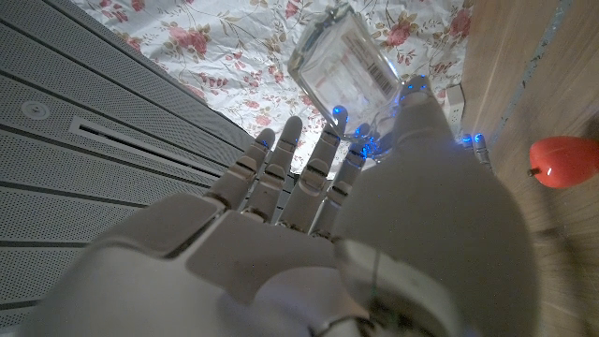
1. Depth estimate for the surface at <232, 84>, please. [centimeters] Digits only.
68.8
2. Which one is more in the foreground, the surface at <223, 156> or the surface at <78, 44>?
surface at <78, 44>
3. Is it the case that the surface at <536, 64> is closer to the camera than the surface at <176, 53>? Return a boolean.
true
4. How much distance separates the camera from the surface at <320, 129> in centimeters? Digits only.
90.6
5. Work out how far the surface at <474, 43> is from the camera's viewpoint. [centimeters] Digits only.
55.9
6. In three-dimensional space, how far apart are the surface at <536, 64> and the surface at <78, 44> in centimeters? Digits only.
176.3
